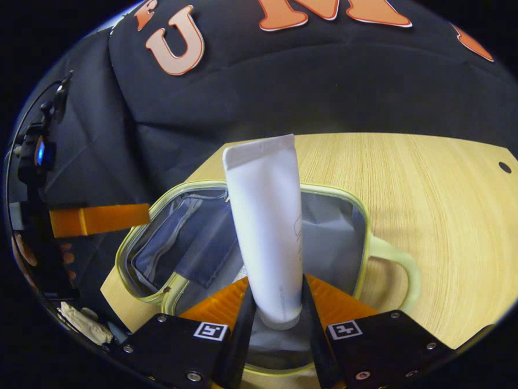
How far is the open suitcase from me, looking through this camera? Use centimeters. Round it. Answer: 21 cm
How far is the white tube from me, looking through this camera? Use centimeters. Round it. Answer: 9 cm
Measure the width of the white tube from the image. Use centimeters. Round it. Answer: 3 cm
